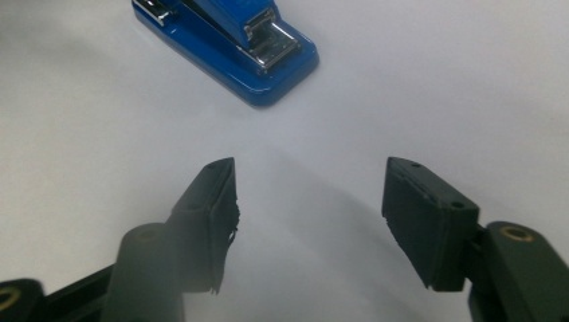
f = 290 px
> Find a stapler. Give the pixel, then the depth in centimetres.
column 235, row 46, 15 centimeters
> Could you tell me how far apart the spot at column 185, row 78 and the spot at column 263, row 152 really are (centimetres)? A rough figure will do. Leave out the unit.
7
